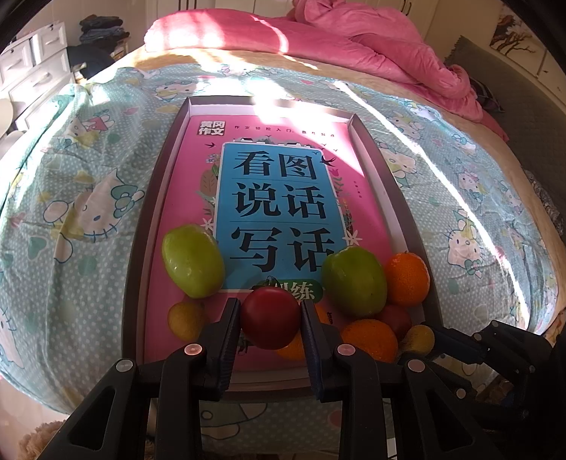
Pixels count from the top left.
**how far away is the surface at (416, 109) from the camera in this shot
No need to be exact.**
The surface at (416, 109) lies at roughly 483 mm from the camera.

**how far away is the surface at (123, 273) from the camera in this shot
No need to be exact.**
The surface at (123, 273) lies at roughly 141 mm from the camera.

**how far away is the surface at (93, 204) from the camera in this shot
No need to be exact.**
The surface at (93, 204) lies at roughly 166 mm from the camera.

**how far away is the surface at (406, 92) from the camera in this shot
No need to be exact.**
The surface at (406, 92) lies at roughly 601 mm from the camera.

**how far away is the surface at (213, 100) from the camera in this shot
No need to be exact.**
The surface at (213, 100) lies at roughly 250 mm from the camera.

